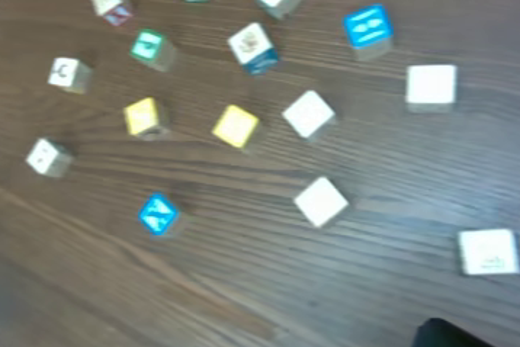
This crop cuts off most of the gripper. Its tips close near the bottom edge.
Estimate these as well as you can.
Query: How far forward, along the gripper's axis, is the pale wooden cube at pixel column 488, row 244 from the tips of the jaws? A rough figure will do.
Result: Roughly 19 centimetres.
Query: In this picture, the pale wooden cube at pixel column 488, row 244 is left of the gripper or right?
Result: Right, I think.
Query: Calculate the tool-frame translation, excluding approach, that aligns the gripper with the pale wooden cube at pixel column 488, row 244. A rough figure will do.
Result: Move the gripper 20 centimetres to the right and 11 centimetres down.
